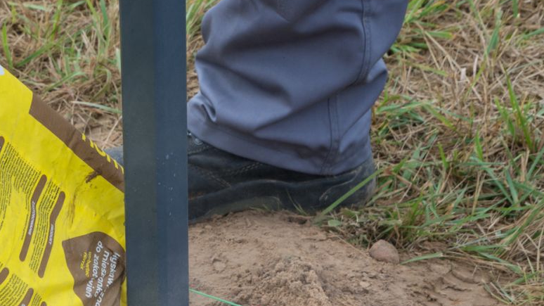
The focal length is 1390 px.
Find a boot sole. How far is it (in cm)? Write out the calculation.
Position in the image: (277, 196)
Edges: (188, 205), (374, 188)
Size in pixels = sqrt((374 - 188)**2 + (205 - 188)**2) = 187 px
Actual size ~ 21.4 cm
Depth = focal length * actual size / size in pixels = 1390 * 21.4 / 187 = 159.1 cm
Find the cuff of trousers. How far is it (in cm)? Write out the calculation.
Position in the image: (273, 148)
Edges: (188, 130), (365, 162)
Size in pixels = sqrt((365 - 188)**2 + (162 - 130)**2) = 180 px
Actual size ~ 20.3 cm
Depth = focal length * actual size / size in pixels = 1390 * 20.3 / 180 = 156.8 cm
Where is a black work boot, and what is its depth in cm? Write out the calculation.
Position in the image: (263, 184)
Edges: (107, 150), (373, 193)
Size in pixels = sqrt((373 - 107)**2 + (193 - 150)**2) = 269 px
Actual size ~ 30.6 cm
Depth = focal length * actual size / size in pixels = 1390 * 30.6 / 269 = 158.1 cm
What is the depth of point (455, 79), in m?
1.72
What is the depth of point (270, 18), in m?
1.49
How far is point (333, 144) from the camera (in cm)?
154.0
